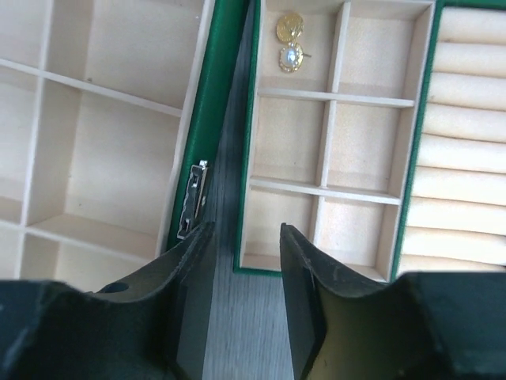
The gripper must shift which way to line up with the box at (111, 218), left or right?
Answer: Left
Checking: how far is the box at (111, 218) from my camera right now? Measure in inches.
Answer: 7.4 inches
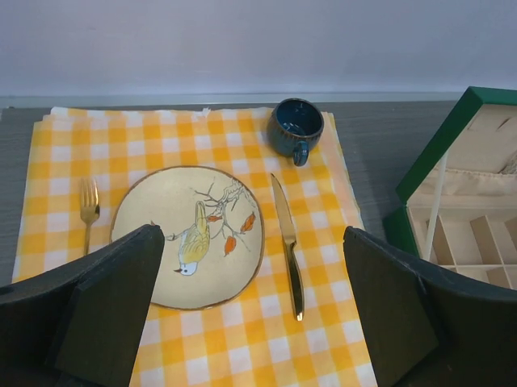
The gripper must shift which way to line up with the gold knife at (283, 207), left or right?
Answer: Right
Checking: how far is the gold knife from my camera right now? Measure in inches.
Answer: 18.5 inches
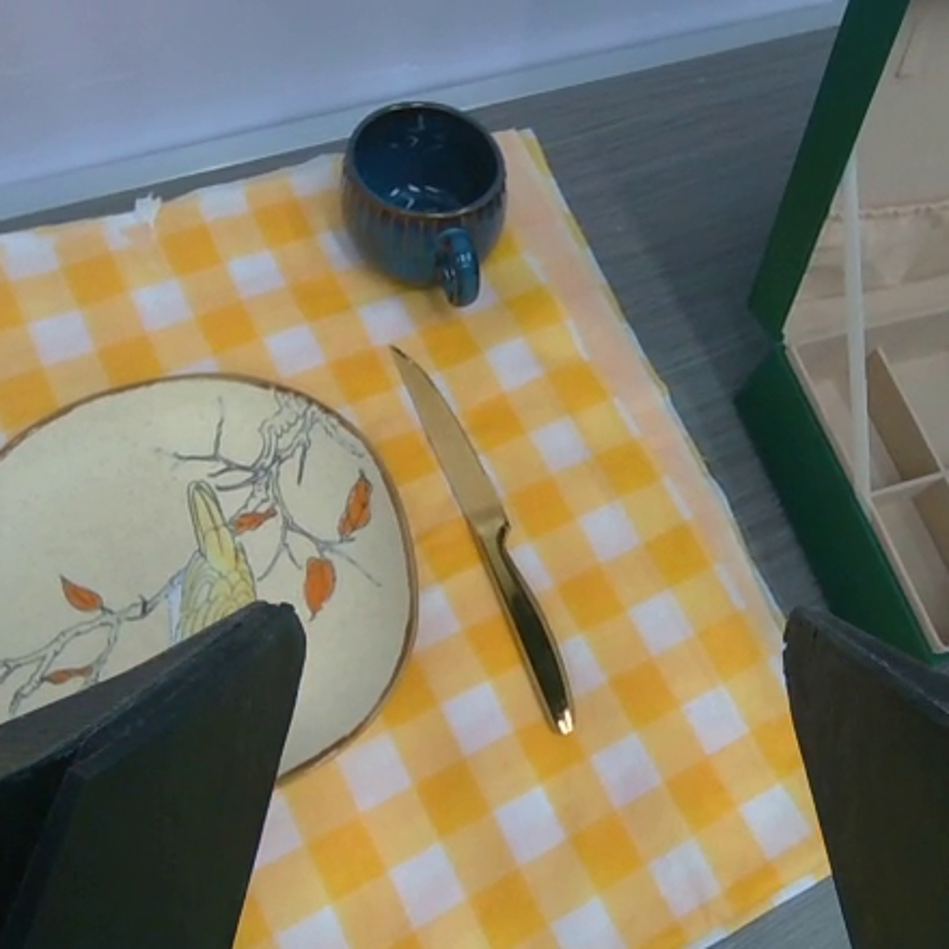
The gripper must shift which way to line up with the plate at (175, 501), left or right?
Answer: Left
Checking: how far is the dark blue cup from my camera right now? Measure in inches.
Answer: 17.9 inches
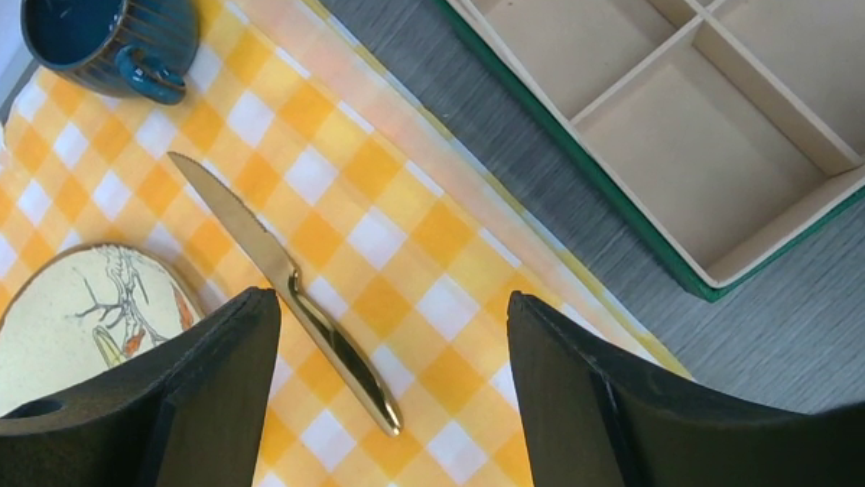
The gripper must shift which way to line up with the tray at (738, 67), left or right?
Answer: Right
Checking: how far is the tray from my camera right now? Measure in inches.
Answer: 9.0 inches
